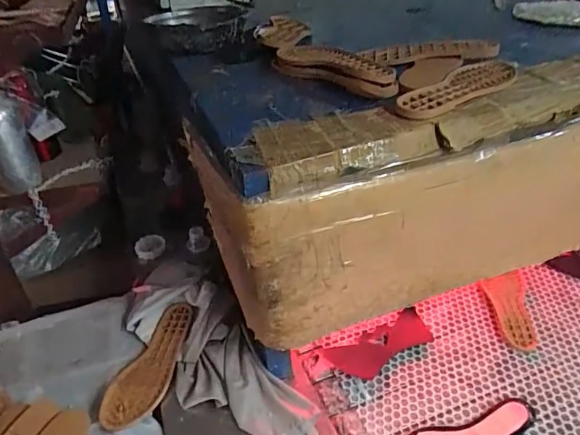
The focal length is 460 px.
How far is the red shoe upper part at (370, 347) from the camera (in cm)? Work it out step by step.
Edges: (334, 367), (424, 323)
Real size: about 18.3 cm
Apparent size = sqrt((424 - 334)^2 + (367 - 323)^2) = 100 px
Distance = focal length * real size / apparent size = 460 * 18.3 / 100 = 84.2 cm
